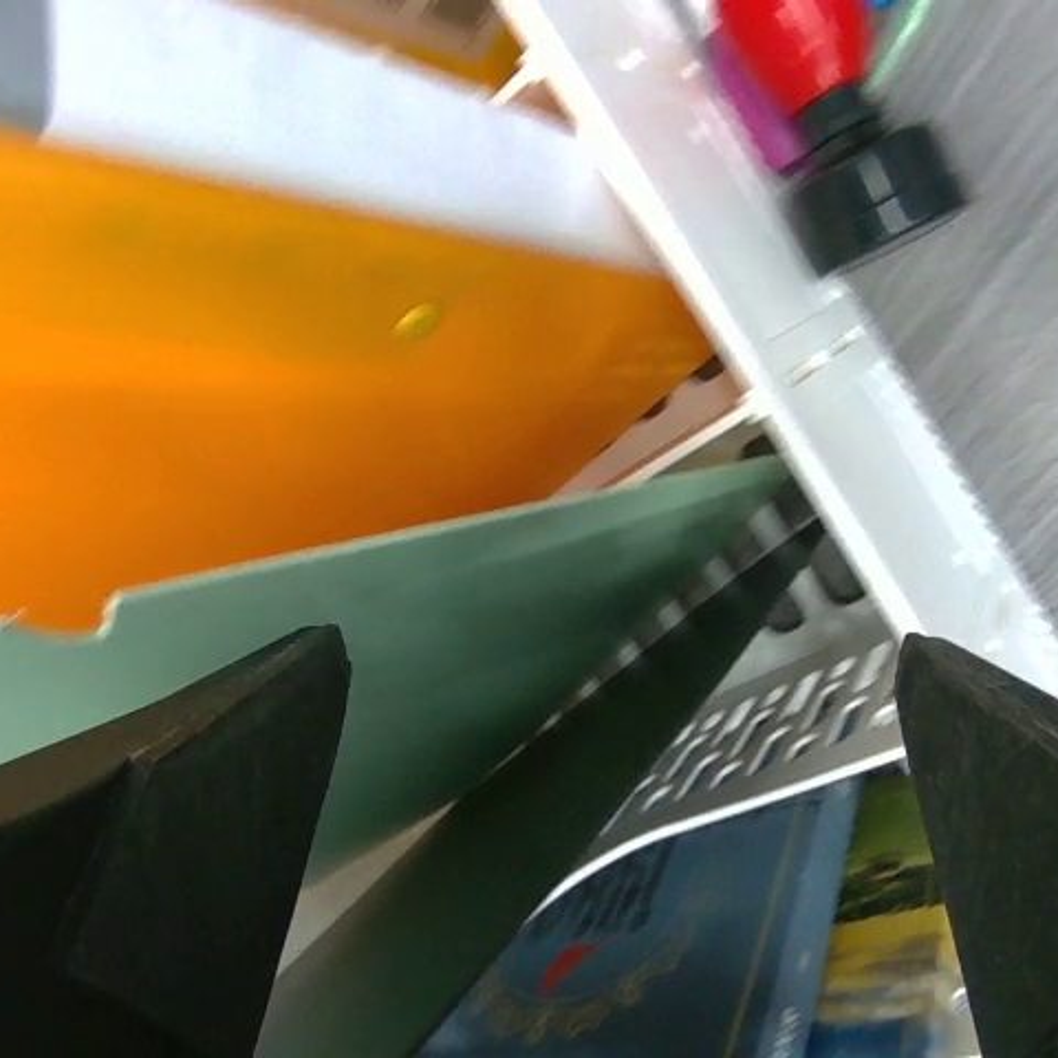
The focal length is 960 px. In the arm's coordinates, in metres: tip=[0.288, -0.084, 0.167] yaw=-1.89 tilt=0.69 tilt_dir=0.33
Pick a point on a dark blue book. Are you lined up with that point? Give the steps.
Dark blue book: pixel (664, 968)
Where the gripper would land if it went straight down: (854, 440)
Gap right in the picture ~ -0.018 m
Gap up in the picture ~ -0.122 m
Picture right, in the arm's axes = (cos(yaw), sin(yaw)) = (cos(-1.89), sin(-1.89)) = (-0.314, -0.949)
Picture up, in the arm's axes = (-sin(yaw), cos(yaw)) = (0.949, -0.314)
Move = gap right * picture right + gap up * picture up = -0.018 * (-0.314, -0.949) + (-0.122) * (0.949, -0.314) = (-0.110, 0.055) m
Target = tip + move = (0.288, -0.084) + (-0.110, 0.055) = (0.178, -0.029) m
Distance to move = sqrt((-0.110)**2 + 0.055**2) = 0.123 m
Lined up (within 0.02 m)? 0.123 >= 0.02, so no
